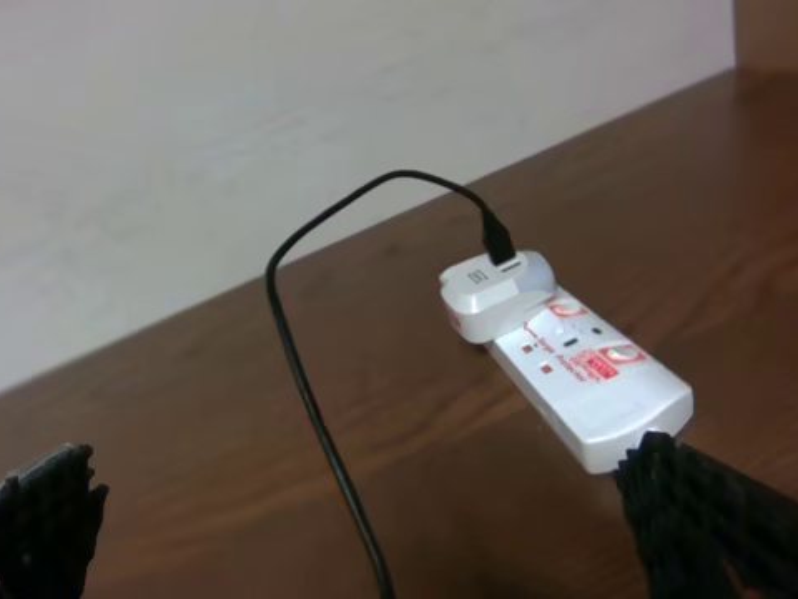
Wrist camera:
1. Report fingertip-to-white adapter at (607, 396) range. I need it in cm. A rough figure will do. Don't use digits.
twenty-three centimetres
